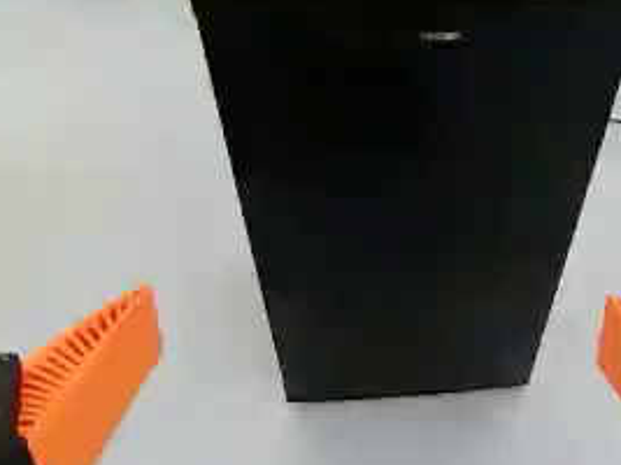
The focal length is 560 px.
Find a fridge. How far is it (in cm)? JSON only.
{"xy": [422, 163], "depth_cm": 68.7}
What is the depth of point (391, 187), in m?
0.709
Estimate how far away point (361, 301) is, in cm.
85.2
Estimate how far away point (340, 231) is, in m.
0.756
